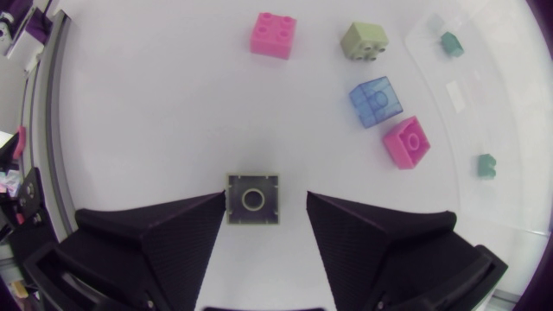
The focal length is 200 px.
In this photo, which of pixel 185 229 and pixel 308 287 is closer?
pixel 185 229

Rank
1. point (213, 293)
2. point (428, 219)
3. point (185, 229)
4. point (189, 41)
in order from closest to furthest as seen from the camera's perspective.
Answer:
point (428, 219) → point (185, 229) → point (213, 293) → point (189, 41)

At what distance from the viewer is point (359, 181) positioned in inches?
5.46

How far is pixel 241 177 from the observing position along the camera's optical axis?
113 millimetres

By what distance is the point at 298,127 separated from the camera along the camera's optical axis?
0.141m

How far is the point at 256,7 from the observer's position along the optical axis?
0.512 feet

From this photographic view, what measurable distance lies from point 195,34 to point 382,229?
7.39 inches

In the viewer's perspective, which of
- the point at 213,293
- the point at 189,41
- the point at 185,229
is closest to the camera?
the point at 185,229

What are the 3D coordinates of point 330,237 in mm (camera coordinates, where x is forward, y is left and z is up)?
(81, -28, -42)

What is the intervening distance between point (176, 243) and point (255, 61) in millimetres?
136

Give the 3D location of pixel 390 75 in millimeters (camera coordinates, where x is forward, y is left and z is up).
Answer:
(155, -118, 68)

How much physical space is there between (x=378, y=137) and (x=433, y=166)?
0.260 ft

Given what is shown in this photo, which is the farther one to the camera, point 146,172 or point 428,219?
point 146,172

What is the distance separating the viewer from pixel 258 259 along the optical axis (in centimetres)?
12.6

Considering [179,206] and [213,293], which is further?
[213,293]

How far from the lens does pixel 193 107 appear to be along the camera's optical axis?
0.138m

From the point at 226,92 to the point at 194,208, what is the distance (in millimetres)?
93

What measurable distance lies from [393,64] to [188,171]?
0.211m

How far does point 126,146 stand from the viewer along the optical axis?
0.130 metres

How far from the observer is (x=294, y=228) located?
0.131 meters

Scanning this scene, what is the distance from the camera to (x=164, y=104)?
0.450 feet

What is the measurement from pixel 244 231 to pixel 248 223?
0.025m

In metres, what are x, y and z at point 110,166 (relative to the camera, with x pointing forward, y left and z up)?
(0.127, 0.135, -0.018)
